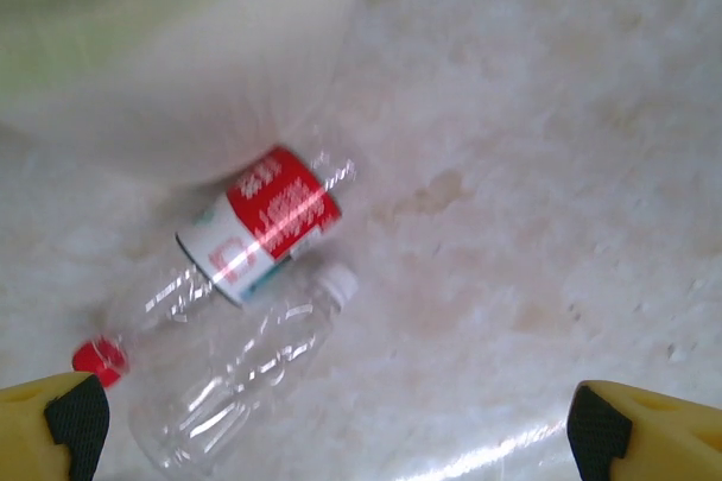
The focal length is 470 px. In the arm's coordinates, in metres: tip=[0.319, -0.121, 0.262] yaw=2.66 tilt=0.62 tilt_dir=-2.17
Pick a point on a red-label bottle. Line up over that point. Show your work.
Red-label bottle: pixel (265, 227)
Spot straight below the gripper: (309, 330)
Error right in the image ≈ -0.028 m
Error up in the image ≈ 0.064 m
Image right, in the arm's axes = (cos(yaw), sin(yaw)) = (cos(2.66), sin(2.66)) = (-0.886, 0.463)
Image up, in the arm's axes = (-sin(yaw), cos(yaw)) = (-0.463, -0.886)
Move = error right * image right + error up * image up = -0.028 * (-0.886, 0.463) + 0.064 * (-0.463, -0.886) = (-0.005, -0.070) m
New position = tip + move = (0.319, -0.121) + (-0.005, -0.070) = (0.314, -0.191) m
Distance to move = sqrt((-0.005)^2 + (-0.070)^2) = 0.070 m
Already lined up (within 0.02 m)? 0.070 >= 0.02, so no
